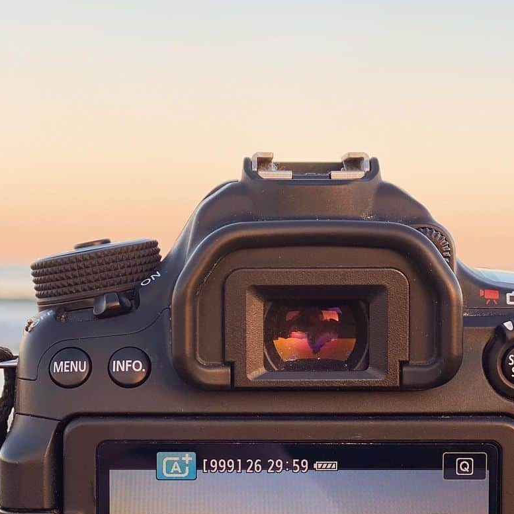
[INFO] straight-line distance the camera mode dial at (93, 270) to point (389, 208) (millimetres): 51
[INFO] depth at the camera mode dial at (93, 270) (millimetres): 280
[INFO] point (380, 214)–point (431, 346) distance (millimetres): 24
[INFO] point (389, 208) observed depth (millimetres): 277
[INFO] point (431, 346) z-depth (millimetres): 272
[INFO] depth to point (344, 288) (millimetres): 272
